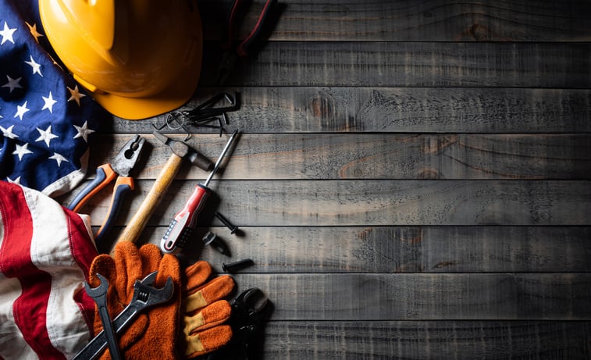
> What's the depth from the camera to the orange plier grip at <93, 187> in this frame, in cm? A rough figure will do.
98 cm
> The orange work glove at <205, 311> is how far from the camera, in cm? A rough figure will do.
96 cm
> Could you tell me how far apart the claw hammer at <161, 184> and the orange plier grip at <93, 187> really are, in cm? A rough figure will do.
10 cm
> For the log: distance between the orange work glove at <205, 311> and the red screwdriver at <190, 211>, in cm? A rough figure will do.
15 cm
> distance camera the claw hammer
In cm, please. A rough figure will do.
98 cm
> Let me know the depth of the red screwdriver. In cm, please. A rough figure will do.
97 cm
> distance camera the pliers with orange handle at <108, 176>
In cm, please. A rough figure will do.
98 cm
